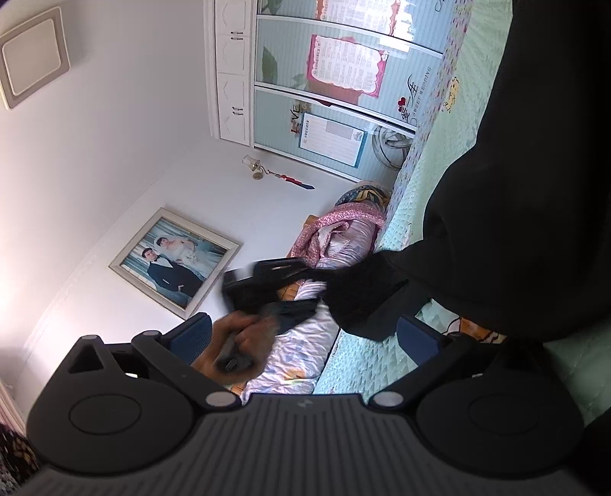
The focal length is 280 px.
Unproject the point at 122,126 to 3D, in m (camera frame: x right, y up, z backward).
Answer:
(-1.451, 0.959, -1.764)

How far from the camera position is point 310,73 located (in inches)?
82.58

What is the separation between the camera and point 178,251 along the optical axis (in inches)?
81.65

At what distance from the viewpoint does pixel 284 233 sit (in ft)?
7.482

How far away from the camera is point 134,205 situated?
88.59 inches

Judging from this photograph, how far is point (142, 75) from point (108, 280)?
1.646 m

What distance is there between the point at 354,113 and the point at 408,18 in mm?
979

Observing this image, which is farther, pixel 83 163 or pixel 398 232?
pixel 83 163

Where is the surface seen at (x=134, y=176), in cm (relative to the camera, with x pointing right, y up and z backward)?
(-151.6, 63.2, -213.0)

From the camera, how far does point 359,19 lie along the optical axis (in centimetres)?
159.9

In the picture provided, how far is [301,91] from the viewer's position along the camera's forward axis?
2.261m

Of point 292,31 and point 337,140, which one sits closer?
point 292,31

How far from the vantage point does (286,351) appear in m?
1.148

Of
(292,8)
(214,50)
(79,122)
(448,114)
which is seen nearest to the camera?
(448,114)

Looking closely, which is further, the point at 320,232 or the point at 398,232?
the point at 320,232

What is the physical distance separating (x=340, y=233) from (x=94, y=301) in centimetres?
187.1

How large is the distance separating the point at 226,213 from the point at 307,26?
1.724 meters

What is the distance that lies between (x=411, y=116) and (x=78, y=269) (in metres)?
3.029

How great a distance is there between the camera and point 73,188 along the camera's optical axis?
1555mm

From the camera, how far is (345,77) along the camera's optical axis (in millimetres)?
2019

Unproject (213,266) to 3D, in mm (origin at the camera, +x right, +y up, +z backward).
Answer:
(-692, -136, -2046)

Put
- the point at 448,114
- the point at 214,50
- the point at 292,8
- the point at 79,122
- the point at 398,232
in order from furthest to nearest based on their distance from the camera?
the point at 214,50, the point at 292,8, the point at 79,122, the point at 398,232, the point at 448,114

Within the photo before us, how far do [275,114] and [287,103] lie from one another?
7.54 inches
